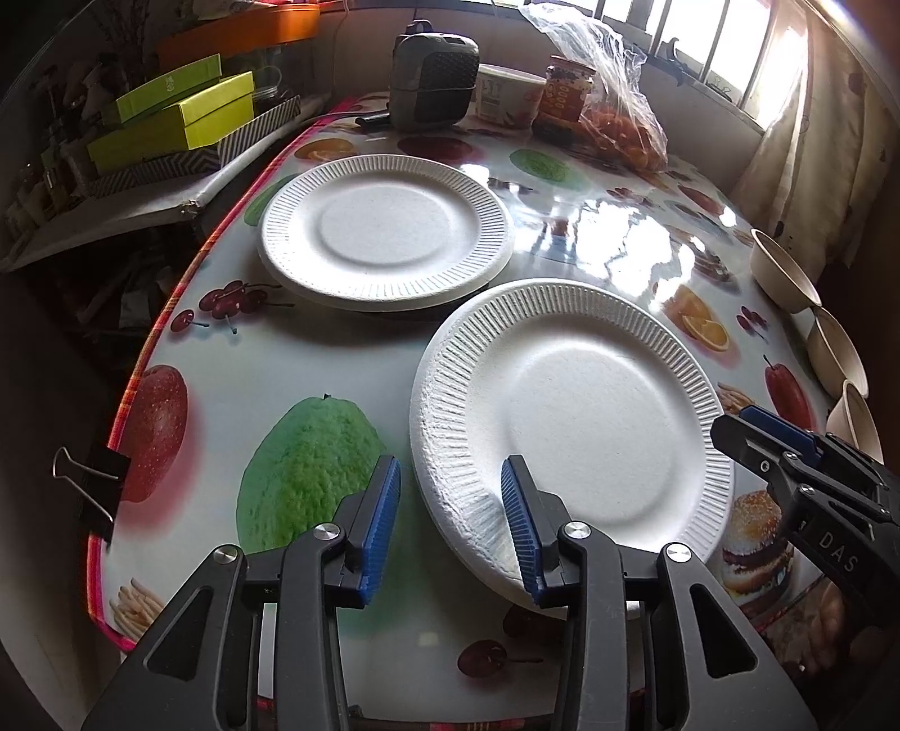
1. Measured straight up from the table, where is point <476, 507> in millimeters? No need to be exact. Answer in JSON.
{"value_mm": 21}
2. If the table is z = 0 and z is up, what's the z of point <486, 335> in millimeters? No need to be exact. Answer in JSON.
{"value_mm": 18}
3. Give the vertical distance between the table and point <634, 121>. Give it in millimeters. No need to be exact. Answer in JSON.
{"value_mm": 71}
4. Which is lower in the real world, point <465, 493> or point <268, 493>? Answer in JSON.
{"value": "point <268, 493>"}
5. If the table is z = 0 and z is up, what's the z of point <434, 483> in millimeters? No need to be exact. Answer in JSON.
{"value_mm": 23}
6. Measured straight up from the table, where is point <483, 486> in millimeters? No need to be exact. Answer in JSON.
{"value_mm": 18}
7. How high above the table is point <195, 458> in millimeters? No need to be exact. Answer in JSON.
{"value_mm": 0}
